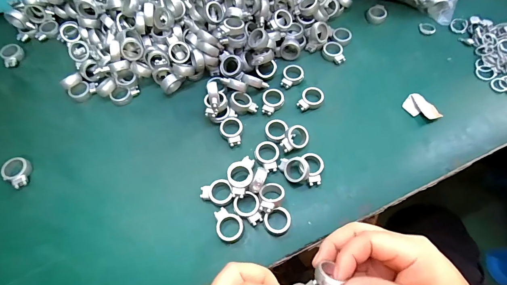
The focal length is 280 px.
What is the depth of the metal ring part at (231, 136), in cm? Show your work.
Edges: (231, 116), (231, 147)
Physical size: about 3.5 cm
Size in pixels = 147 - 116 = 31 px
Distance = focal length * physical size / size in pixels = 280 * 3.5 / 31 = 31.6 cm
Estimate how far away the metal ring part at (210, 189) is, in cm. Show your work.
Edges: (200, 195), (233, 195)
Physical size: about 3.4 cm
Size in pixels = 233 - 200 = 33 px
Distance = focal length * physical size / size in pixels = 280 * 3.4 / 33 = 28.8 cm
